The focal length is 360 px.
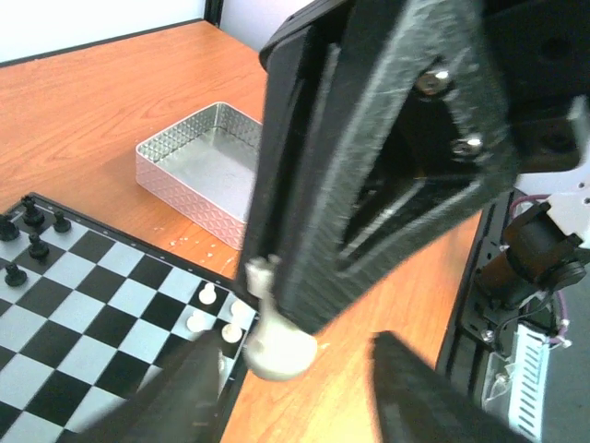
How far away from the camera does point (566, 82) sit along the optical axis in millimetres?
89

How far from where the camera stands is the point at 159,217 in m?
0.423

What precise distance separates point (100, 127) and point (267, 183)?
1.592 ft

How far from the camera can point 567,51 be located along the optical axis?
0.281ft

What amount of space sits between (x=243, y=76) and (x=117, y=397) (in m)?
0.587

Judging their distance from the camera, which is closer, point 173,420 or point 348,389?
point 173,420

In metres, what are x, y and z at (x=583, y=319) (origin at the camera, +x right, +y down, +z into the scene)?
(0.423, 0.141, 0.519)

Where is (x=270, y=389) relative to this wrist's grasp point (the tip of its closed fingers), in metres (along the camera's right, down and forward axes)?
(-0.021, 0.120, 0.238)

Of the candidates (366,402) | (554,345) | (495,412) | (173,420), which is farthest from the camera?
(554,345)

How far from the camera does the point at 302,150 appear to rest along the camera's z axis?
0.099 m

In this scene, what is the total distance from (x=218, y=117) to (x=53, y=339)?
0.362 meters

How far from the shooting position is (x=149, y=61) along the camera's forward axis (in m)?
0.631

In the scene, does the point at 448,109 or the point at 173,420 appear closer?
the point at 173,420

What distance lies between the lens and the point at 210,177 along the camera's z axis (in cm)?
48.8

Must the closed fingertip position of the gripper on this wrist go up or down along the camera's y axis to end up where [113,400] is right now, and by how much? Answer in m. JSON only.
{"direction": "down", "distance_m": 0.104}

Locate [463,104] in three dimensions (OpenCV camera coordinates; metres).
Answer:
(0.041, -0.028, 0.085)

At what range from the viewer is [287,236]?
8.0cm

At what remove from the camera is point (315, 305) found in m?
0.081

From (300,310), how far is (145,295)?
30.1cm

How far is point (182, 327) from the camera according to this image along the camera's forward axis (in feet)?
1.086

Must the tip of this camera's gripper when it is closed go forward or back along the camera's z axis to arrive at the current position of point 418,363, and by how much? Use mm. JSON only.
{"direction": "back", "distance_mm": 24}

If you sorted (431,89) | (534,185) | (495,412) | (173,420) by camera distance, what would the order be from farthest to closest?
(534,185)
(495,412)
(431,89)
(173,420)

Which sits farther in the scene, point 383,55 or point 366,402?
point 366,402

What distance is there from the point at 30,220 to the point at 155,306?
0.153 metres

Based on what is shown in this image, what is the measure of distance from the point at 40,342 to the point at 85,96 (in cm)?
37.8

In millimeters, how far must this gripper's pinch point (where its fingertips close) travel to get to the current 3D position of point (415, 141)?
66

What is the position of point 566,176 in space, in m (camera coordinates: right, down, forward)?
(0.503, -0.084, 0.653)
